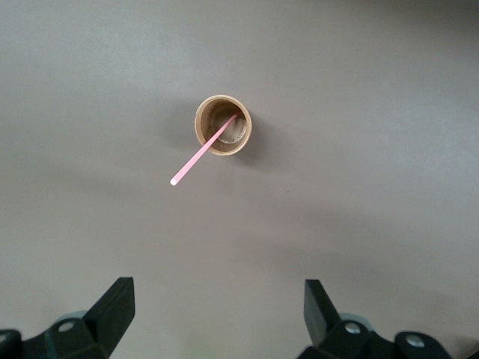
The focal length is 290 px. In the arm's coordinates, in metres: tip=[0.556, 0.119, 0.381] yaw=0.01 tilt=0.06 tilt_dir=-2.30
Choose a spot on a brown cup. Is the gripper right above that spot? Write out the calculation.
Brown cup: pixel (235, 137)
Where the gripper would land: (242, 179)
Offset right in the picture ~ -0.012 m
Offset up in the picture ~ 0.077 m
Picture right, in the arm's axes = (cos(yaw), sin(yaw)) = (cos(0.01), sin(0.01)) = (1.000, 0.010)
Picture up, in the arm's axes = (-sin(yaw), cos(yaw)) = (-0.010, 1.000)
Move = offset right * picture right + offset up * picture up = -0.012 * (1.000, 0.010) + 0.077 * (-0.010, 1.000) = (-0.013, 0.077) m
Target = tip + move = (0.556, 0.119) + (-0.013, 0.077) = (0.543, 0.196) m
Distance to move = sqrt((-0.013)**2 + 0.077**2) = 0.078 m
Lined up (within 0.02 m)? 0.078 >= 0.02, so no
